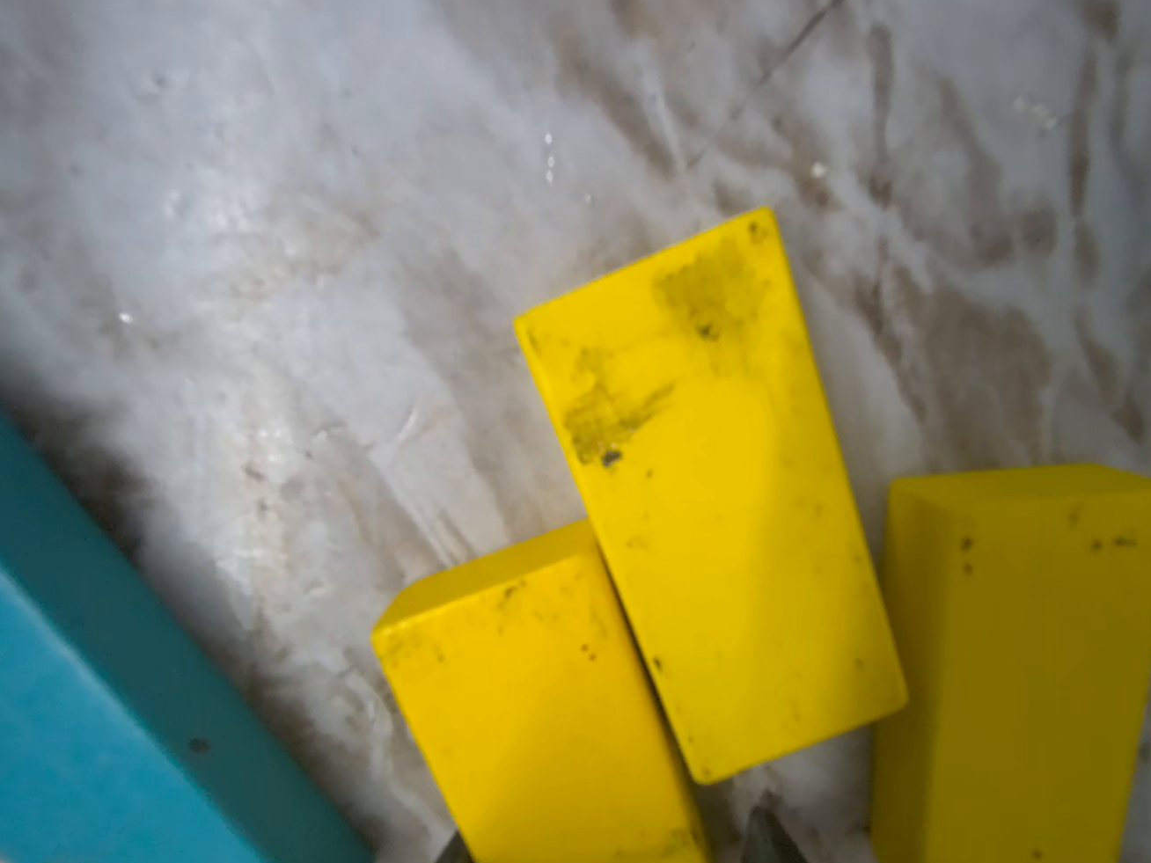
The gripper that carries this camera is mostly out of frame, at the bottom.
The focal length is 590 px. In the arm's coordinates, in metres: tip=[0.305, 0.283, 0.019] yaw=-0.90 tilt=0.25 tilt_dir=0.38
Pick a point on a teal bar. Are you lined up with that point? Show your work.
Teal bar: pixel (18, 641)
Going straight down, the gripper lands at: (624, 845)
Gap right in the picture ≈ -0.072 m
Gap up in the picture ≈ 0.040 m
Picture right, in the arm's axes = (cos(yaw), sin(yaw)) = (cos(-0.90), sin(-0.90)) = (0.622, -0.783)
Picture up, in the arm's axes = (-sin(yaw), cos(yaw)) = (0.783, 0.622)
Move = gap right · picture right + gap up · picture up = -0.072 · (0.622, -0.783) + 0.040 · (0.783, 0.622) = (-0.013, 0.081) m
Goal = tip + move = (0.305, 0.283) + (-0.013, 0.081) = (0.292, 0.364) m
Distance to move = √((-0.013)² + 0.081²) = 0.082 m
Lined up (within 0.02 m)? 0.082 ≥ 0.02, so no
